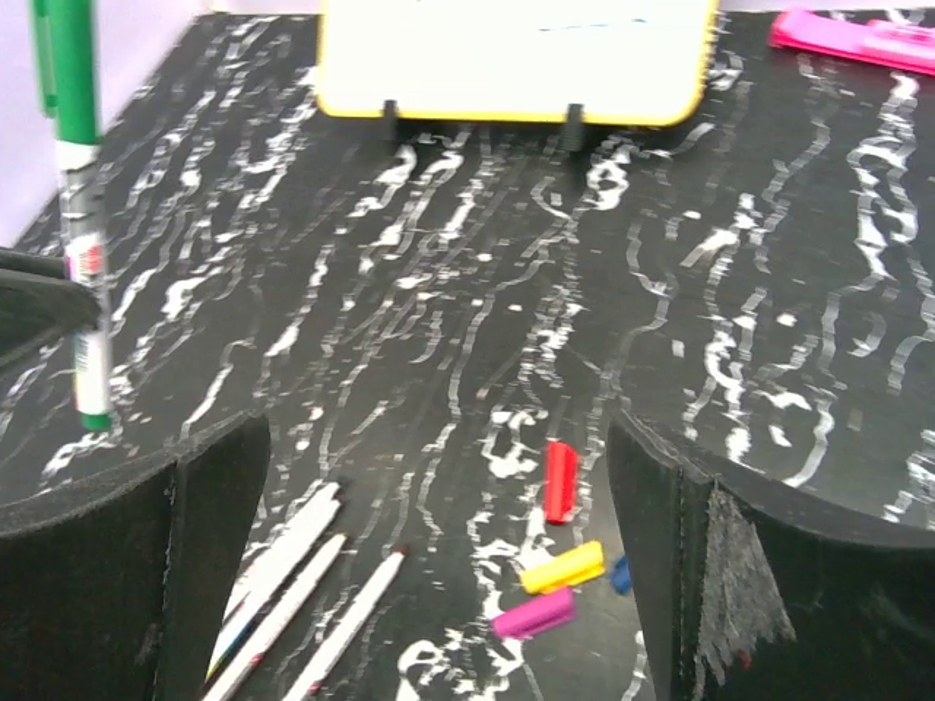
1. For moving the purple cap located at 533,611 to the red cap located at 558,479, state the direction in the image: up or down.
Up.
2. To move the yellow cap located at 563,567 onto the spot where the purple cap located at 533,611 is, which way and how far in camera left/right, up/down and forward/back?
Left: 0.6 in, down: 0.8 in, back: 0.2 in.
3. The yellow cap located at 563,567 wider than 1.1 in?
No.
